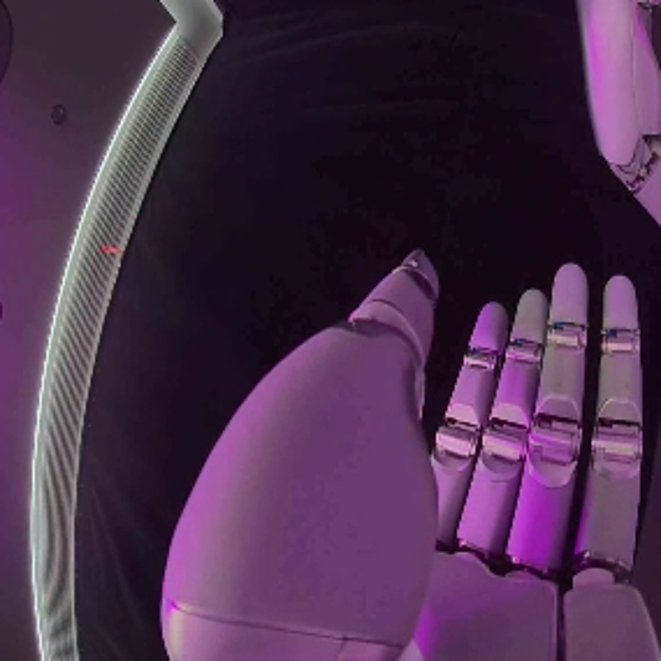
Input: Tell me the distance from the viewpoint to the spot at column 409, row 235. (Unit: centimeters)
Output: 60.5
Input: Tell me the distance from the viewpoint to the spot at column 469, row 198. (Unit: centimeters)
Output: 56.3
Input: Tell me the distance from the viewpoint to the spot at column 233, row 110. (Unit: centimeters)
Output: 102.3
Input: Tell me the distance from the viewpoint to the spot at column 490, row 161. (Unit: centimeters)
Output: 56.0
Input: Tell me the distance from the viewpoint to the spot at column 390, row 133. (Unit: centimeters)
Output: 68.9
